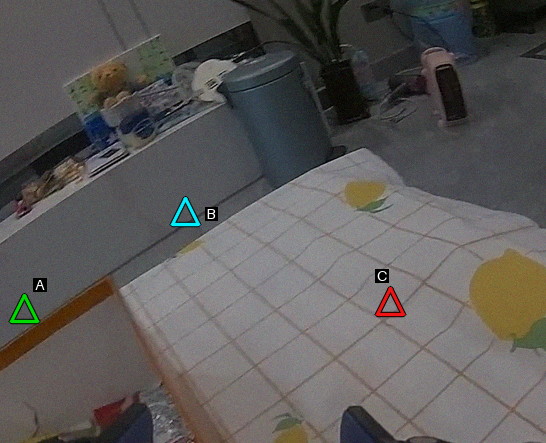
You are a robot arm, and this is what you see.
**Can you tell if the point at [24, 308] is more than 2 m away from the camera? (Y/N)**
N

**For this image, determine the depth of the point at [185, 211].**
In this image, the depth of the point at [185, 211] is roughly 1.61 m.

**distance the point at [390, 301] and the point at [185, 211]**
The distance separating the point at [390, 301] and the point at [185, 211] is roughly 1.28 m.

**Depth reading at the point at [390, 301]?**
In camera coordinates, the point at [390, 301] has a depth of 0.39 m.

